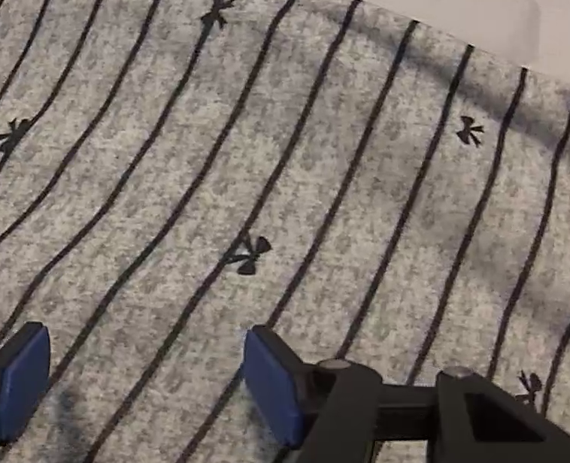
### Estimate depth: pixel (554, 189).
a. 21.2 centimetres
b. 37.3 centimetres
a. 21.2 centimetres

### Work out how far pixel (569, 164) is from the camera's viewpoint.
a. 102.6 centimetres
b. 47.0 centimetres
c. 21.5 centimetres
c. 21.5 centimetres

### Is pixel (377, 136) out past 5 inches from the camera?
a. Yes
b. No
a. Yes

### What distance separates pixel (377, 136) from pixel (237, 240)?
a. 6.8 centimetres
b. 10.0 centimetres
a. 6.8 centimetres

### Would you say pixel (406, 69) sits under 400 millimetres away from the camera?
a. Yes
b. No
a. Yes

